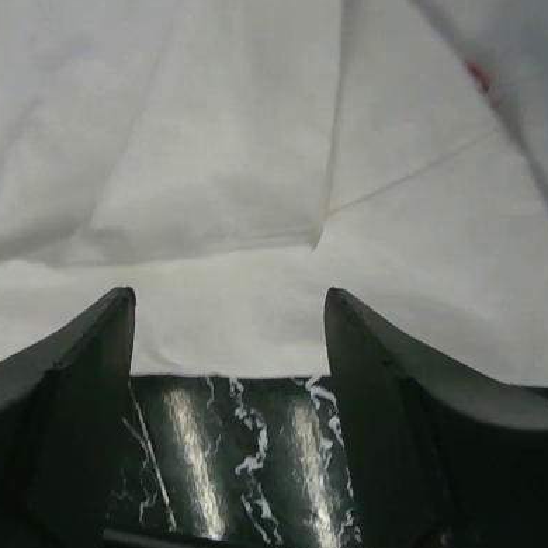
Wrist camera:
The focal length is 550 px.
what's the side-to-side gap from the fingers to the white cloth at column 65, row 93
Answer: Left by 3 inches
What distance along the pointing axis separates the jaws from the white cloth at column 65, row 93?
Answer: 6 inches
